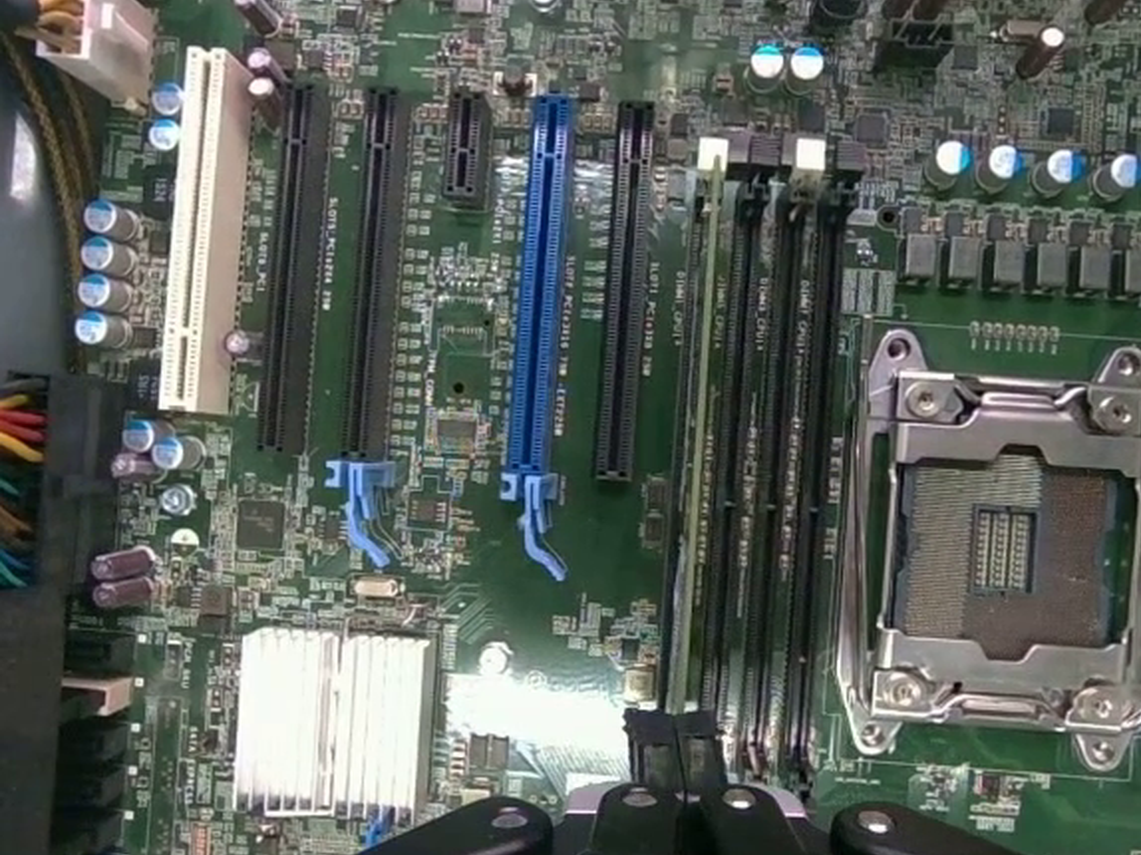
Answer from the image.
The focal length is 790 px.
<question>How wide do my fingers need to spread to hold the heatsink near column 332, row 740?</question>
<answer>46 mm</answer>
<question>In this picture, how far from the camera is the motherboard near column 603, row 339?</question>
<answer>192 mm</answer>
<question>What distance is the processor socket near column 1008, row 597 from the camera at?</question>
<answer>187 mm</answer>
